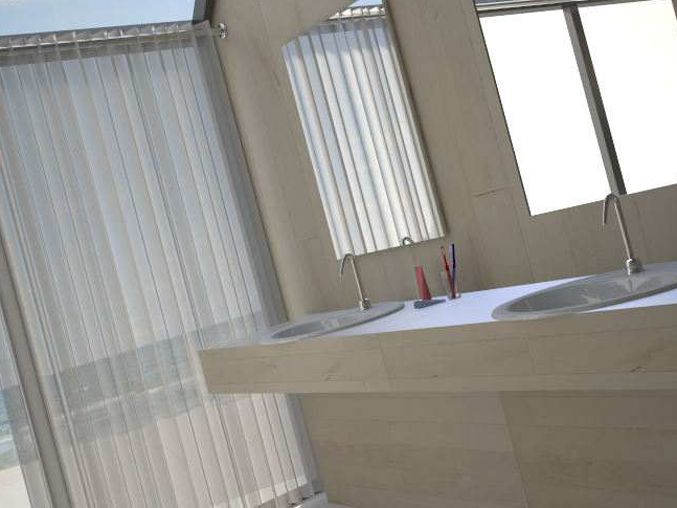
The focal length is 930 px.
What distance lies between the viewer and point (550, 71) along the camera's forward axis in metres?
2.63

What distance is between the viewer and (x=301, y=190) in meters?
3.80

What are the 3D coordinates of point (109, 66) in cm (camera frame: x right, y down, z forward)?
(-92, -75, 370)

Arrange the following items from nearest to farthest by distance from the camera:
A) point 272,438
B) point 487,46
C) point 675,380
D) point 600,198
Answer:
point 675,380, point 600,198, point 487,46, point 272,438

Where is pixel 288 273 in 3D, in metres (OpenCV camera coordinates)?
(-0.22, 0.09, 4.03)

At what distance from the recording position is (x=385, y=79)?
3.18m

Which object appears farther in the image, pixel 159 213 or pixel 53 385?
pixel 159 213

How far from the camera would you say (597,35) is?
8.12ft

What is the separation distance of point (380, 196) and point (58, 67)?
1.36 m

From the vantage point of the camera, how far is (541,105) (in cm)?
269

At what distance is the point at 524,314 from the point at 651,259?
1.80ft

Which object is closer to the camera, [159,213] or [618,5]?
[618,5]

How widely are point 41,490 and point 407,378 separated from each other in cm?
153

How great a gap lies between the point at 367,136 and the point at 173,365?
47.1 inches

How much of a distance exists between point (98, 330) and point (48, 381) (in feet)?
0.84

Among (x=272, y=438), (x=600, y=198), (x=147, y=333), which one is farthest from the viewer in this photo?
(x=272, y=438)

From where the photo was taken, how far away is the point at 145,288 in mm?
3682

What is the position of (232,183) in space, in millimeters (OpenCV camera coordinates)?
(-446, -297, 3917)

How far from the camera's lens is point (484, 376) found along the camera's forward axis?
235 cm

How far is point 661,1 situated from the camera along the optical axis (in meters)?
2.30

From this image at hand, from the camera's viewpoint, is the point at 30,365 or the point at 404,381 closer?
the point at 404,381

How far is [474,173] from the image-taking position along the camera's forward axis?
117 inches

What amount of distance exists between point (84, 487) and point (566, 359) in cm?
206
